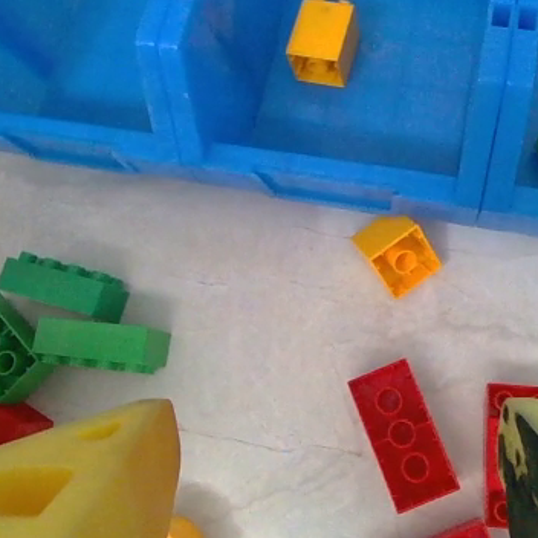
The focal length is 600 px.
how far left or right do the fingers have to go to be in line with the loose orange-yellow brick
A: left 3.4 cm B: right 3.4 cm
Answer: B
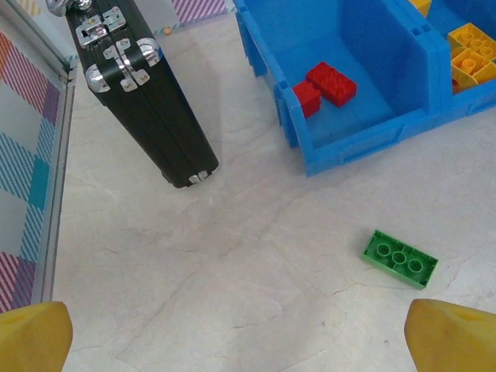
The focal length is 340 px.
how far left or right do the fingers have to go to be in line with the black case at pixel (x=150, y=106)
A: left 7.5 cm B: right 7.5 cm
Answer: A
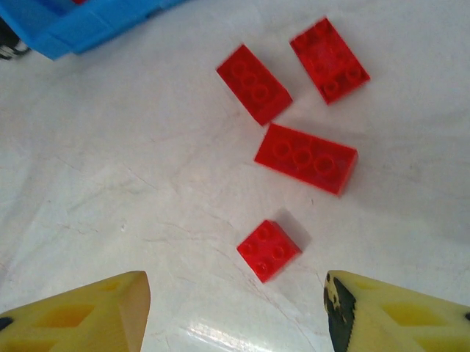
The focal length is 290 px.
how far left or right do the fingers have to go to be in line with the small square red lego
A: left 2.4 cm B: right 2.4 cm
Answer: B
